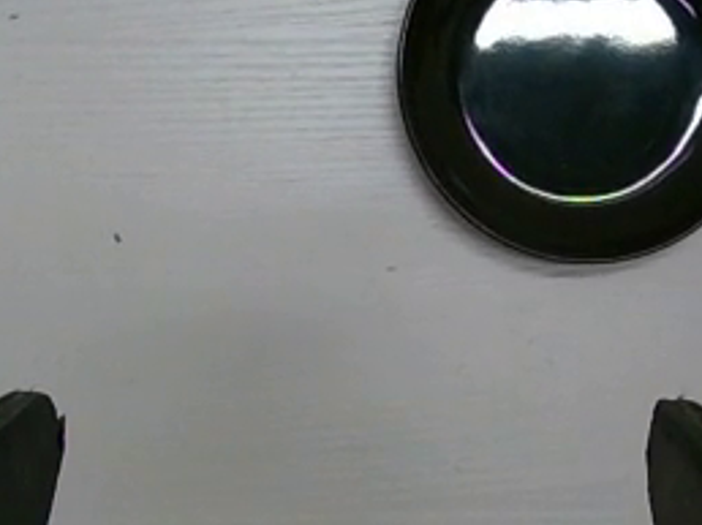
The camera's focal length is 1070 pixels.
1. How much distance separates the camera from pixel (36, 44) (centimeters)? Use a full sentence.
Seen from the camera, pixel (36, 44) lies at a depth of 42.9 cm.
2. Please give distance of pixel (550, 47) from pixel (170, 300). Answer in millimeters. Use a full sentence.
The real-world distance between pixel (550, 47) and pixel (170, 300) is approximately 182 mm.
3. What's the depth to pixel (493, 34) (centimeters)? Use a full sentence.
Pixel (493, 34) sits 42.3 cm from the camera.
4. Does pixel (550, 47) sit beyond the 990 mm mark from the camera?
No
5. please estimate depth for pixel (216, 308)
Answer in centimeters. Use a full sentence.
The depth of pixel (216, 308) is 42.9 cm.
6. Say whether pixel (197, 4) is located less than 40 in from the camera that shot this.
Yes
